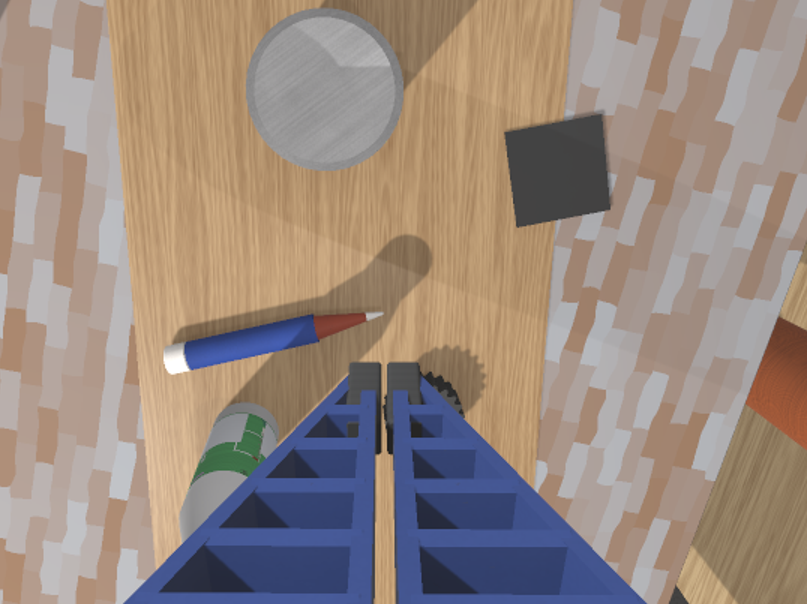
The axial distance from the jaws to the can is 0.18 m.
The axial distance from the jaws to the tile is 0.30 m.
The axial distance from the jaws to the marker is 0.25 m.
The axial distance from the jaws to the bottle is 0.18 m.
